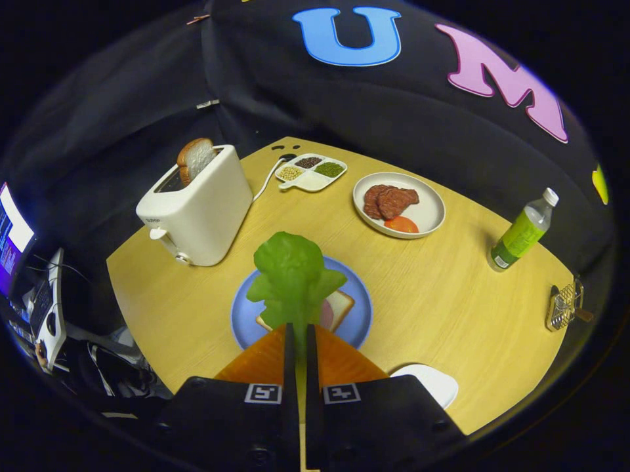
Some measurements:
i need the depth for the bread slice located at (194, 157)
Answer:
Approx. 30.0 cm.
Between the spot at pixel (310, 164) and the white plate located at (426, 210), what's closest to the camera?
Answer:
The white plate located at (426, 210).
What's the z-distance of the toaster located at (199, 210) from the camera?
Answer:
Approx. 29.5 cm.
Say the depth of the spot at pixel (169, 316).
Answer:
Approx. 29.8 cm.
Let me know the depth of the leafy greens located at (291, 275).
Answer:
Approx. 16.5 cm.
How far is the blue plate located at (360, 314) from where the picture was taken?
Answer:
Approx. 28.2 cm.
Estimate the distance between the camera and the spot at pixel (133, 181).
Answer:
Approx. 67.2 cm.
